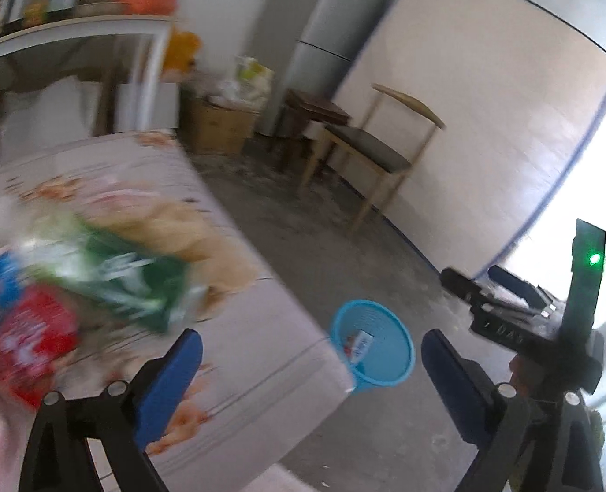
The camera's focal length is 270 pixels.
Input: How far is the surface at (402, 260) from me, looking through this camera?
[A] 134.4 centimetres [B] 85.6 centimetres
Output: [A] 134.4 centimetres
Input: If you stretched a string from the surface at (331, 489) straight to the surface at (188, 293), how long would it be?
[A] 67.7 centimetres [B] 100.7 centimetres
Output: [A] 67.7 centimetres
Input: How far into the scene is the surface at (331, 489), counting from the camera?
[A] 48.0 centimetres [B] 80.4 centimetres
Output: [A] 48.0 centimetres
Input: i need the depth for the surface at (107, 242)
[A] 28.1 centimetres [B] 16.6 centimetres
Output: [B] 16.6 centimetres
Input: Distance of the surface at (349, 156) relative to the surface at (428, 217)?
[A] 57.5 centimetres [B] 185.8 centimetres [C] 85.0 centimetres [D] 125.7 centimetres
Output: [A] 57.5 centimetres
Input: Depth check: which is nearer the camera, the surface at (349, 156) or the surface at (134, 143)?
[A] the surface at (349, 156) [B] the surface at (134, 143)
Output: [B] the surface at (134, 143)
Input: Which is the closer of the two, the surface at (188, 293) or the surface at (428, 217)?
[A] the surface at (428, 217) [B] the surface at (188, 293)
Output: [B] the surface at (188, 293)
Input: how far the surface at (107, 242) from the surface at (402, 260)
[A] 663.1 centimetres [B] 135.6 centimetres [C] 390.7 centimetres [D] 230.1 centimetres
Output: [B] 135.6 centimetres
